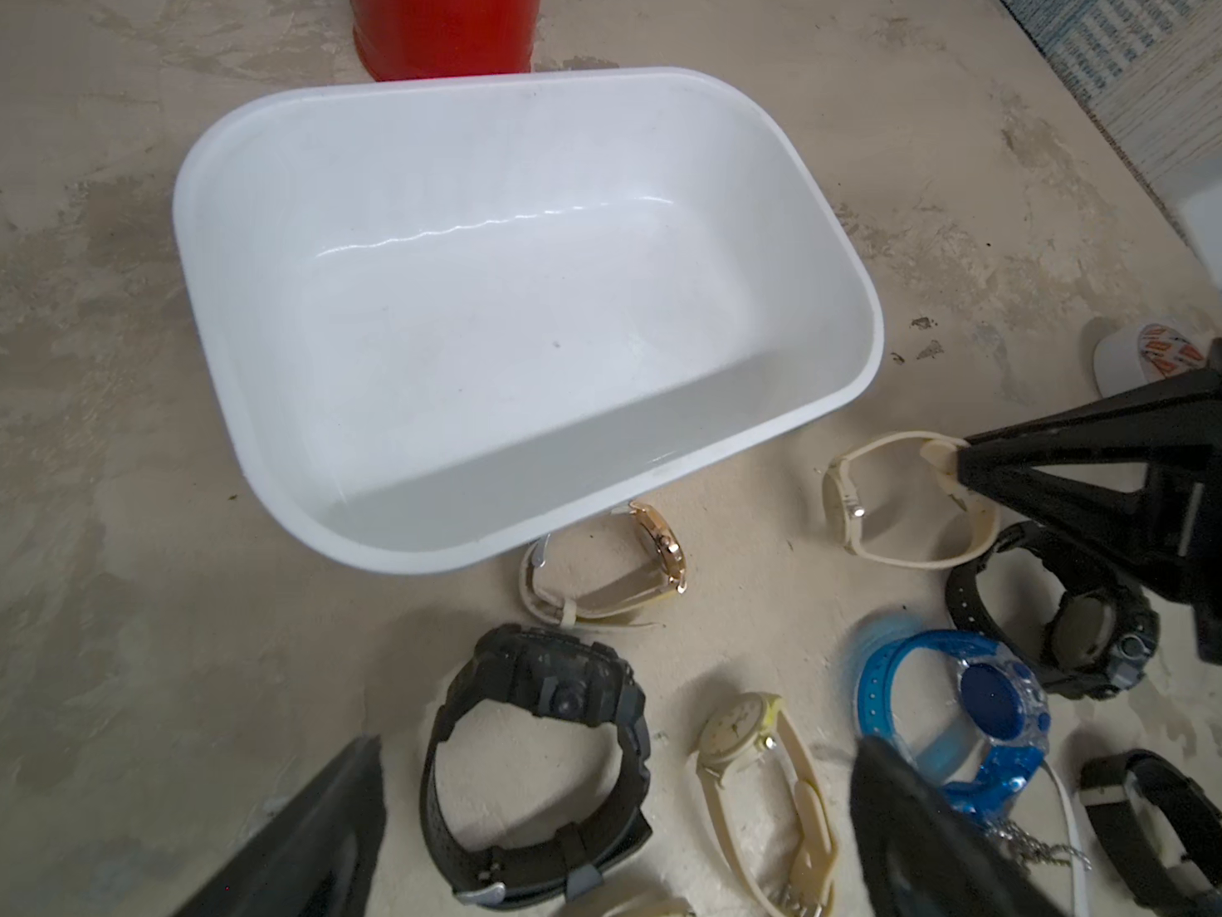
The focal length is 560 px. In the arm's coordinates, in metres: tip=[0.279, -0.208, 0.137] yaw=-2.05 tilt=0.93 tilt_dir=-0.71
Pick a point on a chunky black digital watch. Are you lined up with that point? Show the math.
Chunky black digital watch: at (549, 685)
Spot straight below the gripper: (525, 737)
Error right in the image ≈ -0.002 m
Error up in the image ≈ 0.014 m
Image right, in the arm's axes = (cos(yaw), sin(yaw)) = (cos(-2.05), sin(-2.05)) = (-0.461, -0.887)
Image up, in the arm's axes = (-sin(yaw), cos(yaw)) = (0.887, -0.461)
Move = error right · image right + error up · image up = -0.002 · (-0.461, -0.887) + 0.014 · (0.887, -0.461) = (0.013, -0.005) m
New position = tip + move = (0.279, -0.208) + (0.013, -0.005) = (0.292, -0.213) m
Length of the move = √(0.013² + (-0.005)²) = 0.014 m
Lined up (within 0.02 m)? 0.014 < 0.02, so yes
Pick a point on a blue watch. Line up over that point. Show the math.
Blue watch: at (989, 702)
Spot straight below the gripper: (525, 737)
Error right in the image ≈ 0.196 m
Error up in the image ≈ 0.009 m
Image right, in the arm's axes = (cos(yaw), sin(yaw)) = (cos(-2.05), sin(-2.05)) = (-0.461, -0.887)
Image up, in the arm's axes = (-sin(yaw), cos(yaw)) = (0.887, -0.461)
Move = error right · image right + error up · image up = 0.196 · (-0.461, -0.887) + 0.009 · (0.887, -0.461) = (-0.082, -0.178) m
New position = tip + move = (0.279, -0.208) + (-0.082, -0.178) = (0.197, -0.386) m
Length of the move = √((-0.082)² + (-0.178)²) = 0.196 m
Lined up before the move (within 0.02 m)? 0.196 ≥ 0.02, so no
